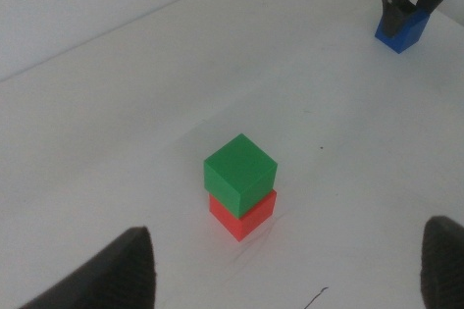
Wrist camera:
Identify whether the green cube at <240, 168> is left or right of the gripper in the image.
left
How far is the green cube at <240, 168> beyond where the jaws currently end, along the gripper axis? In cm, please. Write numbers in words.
twenty-seven centimetres
